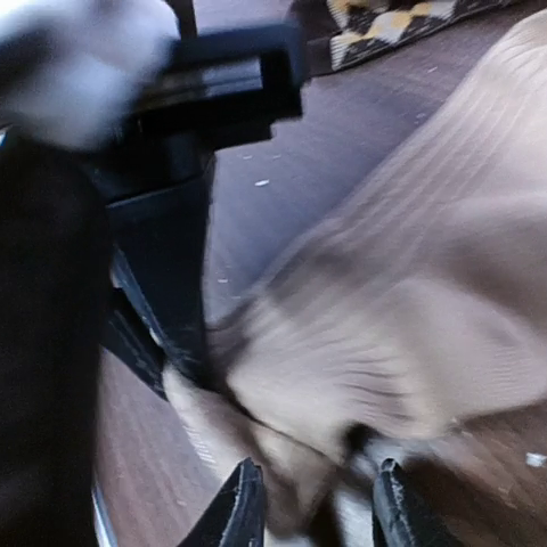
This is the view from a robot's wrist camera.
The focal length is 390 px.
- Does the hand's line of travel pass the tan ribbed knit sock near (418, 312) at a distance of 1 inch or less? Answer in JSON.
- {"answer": false}
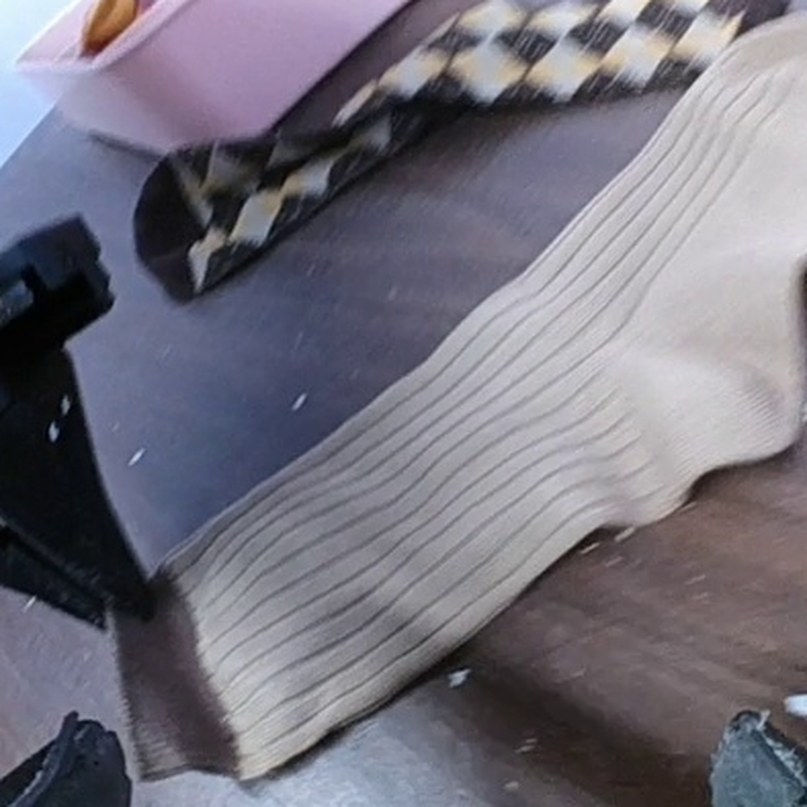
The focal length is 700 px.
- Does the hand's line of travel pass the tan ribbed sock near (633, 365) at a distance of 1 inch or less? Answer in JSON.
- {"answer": false}
